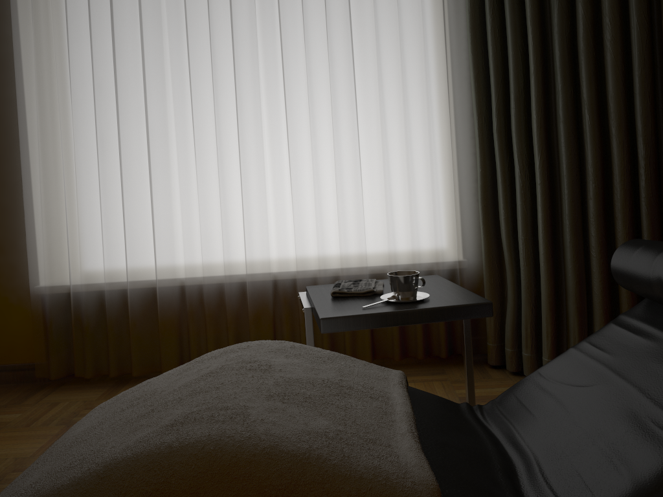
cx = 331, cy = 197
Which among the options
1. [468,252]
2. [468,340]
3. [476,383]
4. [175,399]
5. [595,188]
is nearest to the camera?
[175,399]

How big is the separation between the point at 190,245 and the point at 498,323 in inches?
57.6

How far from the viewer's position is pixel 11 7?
8.88 ft

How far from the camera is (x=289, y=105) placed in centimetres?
266

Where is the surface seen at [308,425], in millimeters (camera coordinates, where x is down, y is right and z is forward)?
(385, -39, 963)

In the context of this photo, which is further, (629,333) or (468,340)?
(468,340)

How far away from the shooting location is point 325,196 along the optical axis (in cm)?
269

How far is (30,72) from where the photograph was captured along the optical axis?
8.89ft

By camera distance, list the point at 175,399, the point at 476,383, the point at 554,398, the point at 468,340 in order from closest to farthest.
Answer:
the point at 175,399 → the point at 554,398 → the point at 468,340 → the point at 476,383

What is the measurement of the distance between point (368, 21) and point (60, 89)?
1485mm

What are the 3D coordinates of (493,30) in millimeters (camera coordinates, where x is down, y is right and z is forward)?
(-709, 691, 2437)

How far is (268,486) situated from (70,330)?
227 cm

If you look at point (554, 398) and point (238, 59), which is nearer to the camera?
point (554, 398)

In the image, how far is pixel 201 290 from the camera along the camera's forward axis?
2726mm

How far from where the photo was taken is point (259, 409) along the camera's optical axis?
38.9 inches

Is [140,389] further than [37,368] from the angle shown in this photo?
No

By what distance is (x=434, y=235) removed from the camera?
2.66 meters

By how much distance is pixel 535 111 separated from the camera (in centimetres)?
231

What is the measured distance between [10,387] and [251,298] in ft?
4.18

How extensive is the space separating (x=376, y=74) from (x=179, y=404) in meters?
1.93

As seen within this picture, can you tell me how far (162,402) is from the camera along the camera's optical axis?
1.10 meters

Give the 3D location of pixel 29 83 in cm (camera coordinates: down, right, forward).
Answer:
(-54, -143, 271)

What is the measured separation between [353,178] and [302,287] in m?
0.56
